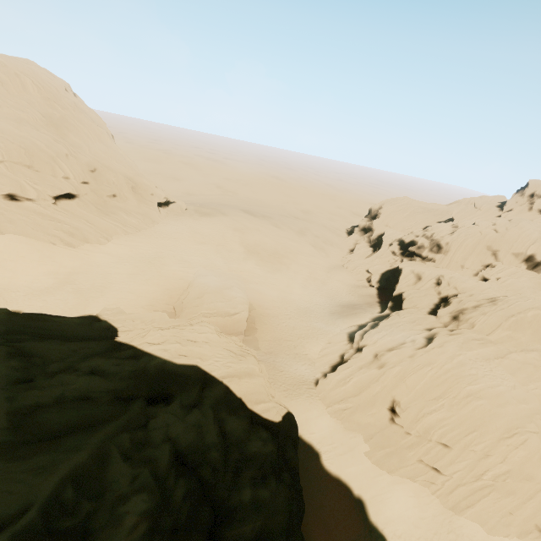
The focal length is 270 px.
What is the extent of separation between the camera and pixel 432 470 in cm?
2328

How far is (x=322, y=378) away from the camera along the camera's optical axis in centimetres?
2922

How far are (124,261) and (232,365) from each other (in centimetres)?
2736

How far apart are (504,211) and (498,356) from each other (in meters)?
38.3

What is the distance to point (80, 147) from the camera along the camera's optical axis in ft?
128

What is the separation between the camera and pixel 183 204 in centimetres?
5281

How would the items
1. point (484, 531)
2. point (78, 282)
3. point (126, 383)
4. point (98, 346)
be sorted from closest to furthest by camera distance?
point (126, 383)
point (98, 346)
point (484, 531)
point (78, 282)

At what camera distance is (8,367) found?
516 inches

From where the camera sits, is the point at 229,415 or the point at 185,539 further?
the point at 229,415

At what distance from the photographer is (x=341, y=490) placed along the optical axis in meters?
22.6

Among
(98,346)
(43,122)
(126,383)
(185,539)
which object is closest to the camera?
(185,539)

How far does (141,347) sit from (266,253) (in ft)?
115

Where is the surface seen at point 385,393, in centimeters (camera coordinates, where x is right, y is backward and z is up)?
(1104, -2608, -1186)

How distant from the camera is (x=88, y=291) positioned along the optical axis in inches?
1251

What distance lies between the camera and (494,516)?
22672mm

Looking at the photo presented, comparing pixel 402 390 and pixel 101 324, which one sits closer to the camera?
pixel 101 324

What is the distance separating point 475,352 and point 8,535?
32015 mm

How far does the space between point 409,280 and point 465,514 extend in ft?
94.1

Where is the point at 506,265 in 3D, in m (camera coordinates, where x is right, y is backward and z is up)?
(36.30, -41.56, 0.84)

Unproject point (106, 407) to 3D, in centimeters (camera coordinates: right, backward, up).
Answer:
(-774, -1280, -650)

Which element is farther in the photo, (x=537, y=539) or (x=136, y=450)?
(x=537, y=539)

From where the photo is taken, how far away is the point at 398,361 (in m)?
26.4

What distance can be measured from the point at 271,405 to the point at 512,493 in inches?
939
